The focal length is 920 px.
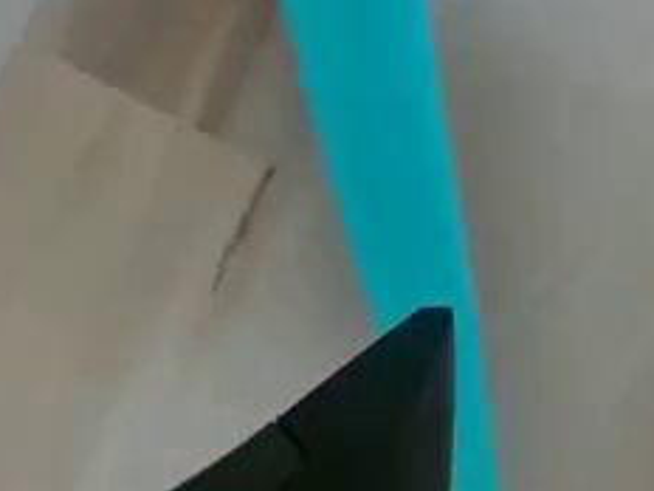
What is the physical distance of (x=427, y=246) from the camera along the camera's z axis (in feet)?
0.424

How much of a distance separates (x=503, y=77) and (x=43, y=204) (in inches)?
3.02

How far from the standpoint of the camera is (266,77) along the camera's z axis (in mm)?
150

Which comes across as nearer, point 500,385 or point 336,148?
point 336,148

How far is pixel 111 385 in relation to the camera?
160 mm

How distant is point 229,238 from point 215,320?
1.4cm

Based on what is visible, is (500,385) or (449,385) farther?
(500,385)

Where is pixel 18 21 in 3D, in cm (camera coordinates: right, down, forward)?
(-4.7, -3.5, 14.7)

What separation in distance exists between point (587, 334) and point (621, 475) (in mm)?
29

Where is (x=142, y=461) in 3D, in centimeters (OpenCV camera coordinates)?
(-3.0, 3.6, 16.3)

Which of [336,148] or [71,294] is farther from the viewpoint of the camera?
[71,294]

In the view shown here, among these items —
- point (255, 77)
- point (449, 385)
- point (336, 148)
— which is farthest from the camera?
point (255, 77)

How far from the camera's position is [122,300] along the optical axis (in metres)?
0.157

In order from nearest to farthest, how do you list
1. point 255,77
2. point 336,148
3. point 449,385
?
point 449,385
point 336,148
point 255,77

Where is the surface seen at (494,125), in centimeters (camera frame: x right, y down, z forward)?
(2.8, -2.0, 15.2)

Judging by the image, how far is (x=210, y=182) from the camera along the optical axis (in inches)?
6.03

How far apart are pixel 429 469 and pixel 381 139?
5.3 centimetres

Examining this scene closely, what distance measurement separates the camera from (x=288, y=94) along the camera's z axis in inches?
5.91

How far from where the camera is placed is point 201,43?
0.486ft

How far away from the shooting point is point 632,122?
152 mm

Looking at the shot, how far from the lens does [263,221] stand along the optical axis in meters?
0.155

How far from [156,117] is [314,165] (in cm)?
2.6

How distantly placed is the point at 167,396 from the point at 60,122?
48 mm
